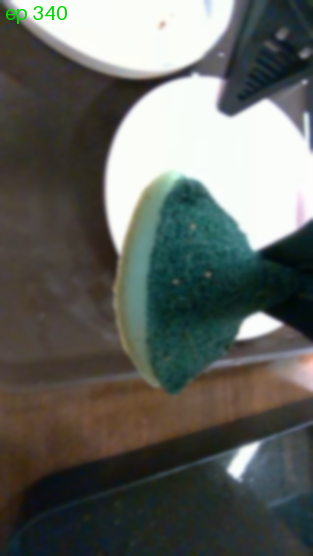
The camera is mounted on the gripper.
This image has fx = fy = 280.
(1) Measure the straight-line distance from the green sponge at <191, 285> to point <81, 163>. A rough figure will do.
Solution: 15 cm
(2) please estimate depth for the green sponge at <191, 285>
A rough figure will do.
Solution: 7 cm
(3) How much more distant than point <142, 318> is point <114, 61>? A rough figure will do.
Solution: 12 cm
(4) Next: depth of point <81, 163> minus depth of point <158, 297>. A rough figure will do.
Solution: 12 cm
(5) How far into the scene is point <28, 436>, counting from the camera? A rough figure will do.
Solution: 17 cm
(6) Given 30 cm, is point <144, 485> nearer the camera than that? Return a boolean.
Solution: true
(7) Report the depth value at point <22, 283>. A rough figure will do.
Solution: 17 cm
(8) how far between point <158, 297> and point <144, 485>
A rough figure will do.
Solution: 18 cm
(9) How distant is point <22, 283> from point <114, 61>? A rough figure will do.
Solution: 16 cm
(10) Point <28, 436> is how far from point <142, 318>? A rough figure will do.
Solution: 15 cm
